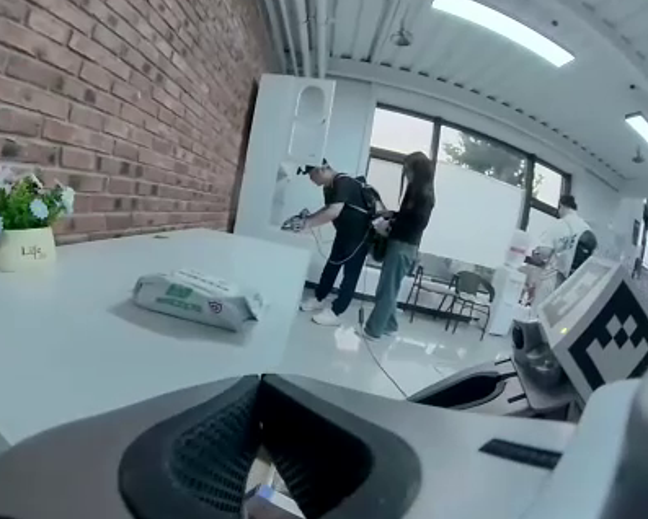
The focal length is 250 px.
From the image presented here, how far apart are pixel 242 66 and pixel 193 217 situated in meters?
1.063

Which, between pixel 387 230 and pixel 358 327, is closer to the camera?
pixel 387 230

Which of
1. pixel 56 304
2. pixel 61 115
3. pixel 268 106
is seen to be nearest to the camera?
pixel 56 304

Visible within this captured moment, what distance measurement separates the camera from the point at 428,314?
3.133m

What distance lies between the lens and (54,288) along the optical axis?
0.753 ft

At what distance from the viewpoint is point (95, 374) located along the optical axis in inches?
5.80

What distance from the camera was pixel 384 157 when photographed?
10.355 ft

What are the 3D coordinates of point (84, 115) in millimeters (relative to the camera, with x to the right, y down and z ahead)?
(-565, -376, 367)

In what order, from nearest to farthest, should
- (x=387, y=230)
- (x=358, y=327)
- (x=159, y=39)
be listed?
(x=159, y=39) → (x=387, y=230) → (x=358, y=327)

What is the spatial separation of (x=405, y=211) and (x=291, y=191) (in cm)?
132.0

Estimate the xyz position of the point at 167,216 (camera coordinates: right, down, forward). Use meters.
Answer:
(-0.651, -0.190, 0.886)

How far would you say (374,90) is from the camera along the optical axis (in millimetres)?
2854

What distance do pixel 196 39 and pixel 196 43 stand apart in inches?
0.61

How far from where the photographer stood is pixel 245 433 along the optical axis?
82 millimetres

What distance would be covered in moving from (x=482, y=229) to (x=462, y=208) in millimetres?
423

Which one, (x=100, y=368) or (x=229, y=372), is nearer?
(x=100, y=368)

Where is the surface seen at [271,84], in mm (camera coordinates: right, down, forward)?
(-310, -1272, 1531)

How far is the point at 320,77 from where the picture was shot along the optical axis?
8.313 ft

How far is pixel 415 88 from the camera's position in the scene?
2763 millimetres

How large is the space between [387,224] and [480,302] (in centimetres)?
202.3

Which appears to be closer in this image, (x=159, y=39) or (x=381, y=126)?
(x=159, y=39)

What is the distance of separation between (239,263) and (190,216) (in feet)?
2.079

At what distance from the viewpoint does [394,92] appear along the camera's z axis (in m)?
2.909
